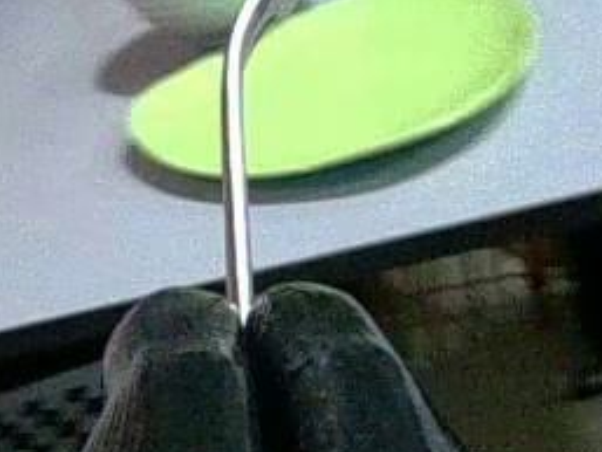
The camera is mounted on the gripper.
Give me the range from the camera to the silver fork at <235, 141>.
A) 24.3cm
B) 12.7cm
B)
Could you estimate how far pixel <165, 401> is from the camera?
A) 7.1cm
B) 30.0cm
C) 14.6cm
A)
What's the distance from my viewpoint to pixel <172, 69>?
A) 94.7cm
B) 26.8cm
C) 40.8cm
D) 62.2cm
D)
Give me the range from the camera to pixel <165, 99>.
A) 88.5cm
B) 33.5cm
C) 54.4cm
C)
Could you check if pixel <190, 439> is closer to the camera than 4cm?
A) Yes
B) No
B)
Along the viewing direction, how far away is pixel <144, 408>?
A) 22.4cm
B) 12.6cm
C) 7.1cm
C)
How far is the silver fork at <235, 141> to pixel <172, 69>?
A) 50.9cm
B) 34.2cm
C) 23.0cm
A)
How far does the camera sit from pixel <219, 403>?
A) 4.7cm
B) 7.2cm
B)
